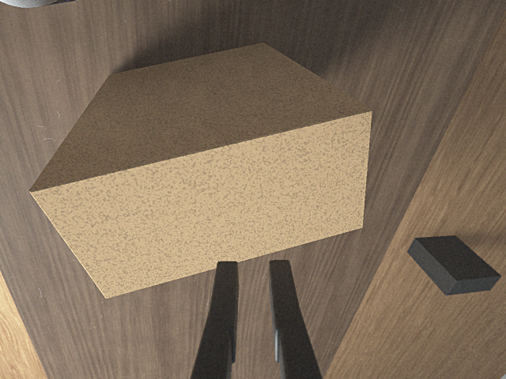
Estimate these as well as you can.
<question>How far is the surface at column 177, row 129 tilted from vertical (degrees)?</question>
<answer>0</answer>
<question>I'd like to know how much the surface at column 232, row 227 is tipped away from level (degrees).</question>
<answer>0</answer>
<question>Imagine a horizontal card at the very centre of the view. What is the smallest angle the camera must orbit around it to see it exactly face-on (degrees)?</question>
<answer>36</answer>
